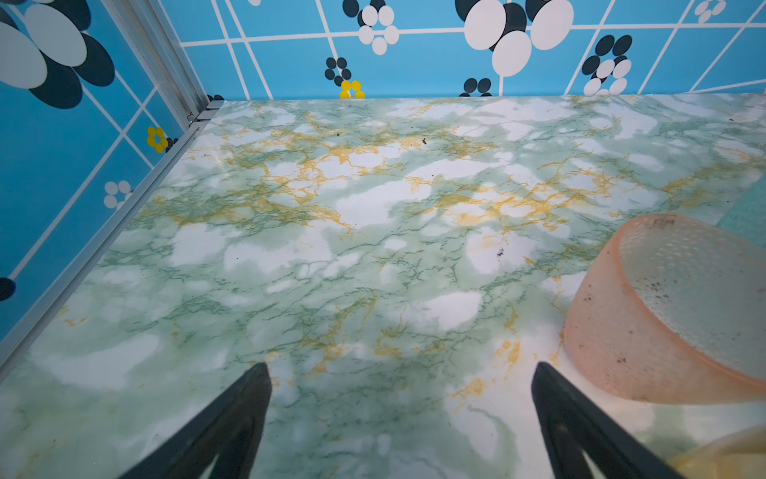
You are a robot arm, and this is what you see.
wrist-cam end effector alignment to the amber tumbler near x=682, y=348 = Right: 10.2 centimetres, up: 0.6 centimetres.
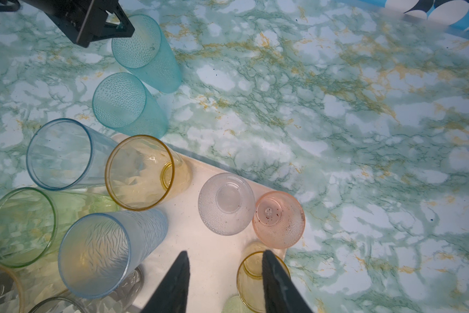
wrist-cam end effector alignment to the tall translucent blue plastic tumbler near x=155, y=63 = Left: 10.1 centimetres, up: 8.3 centimetres.
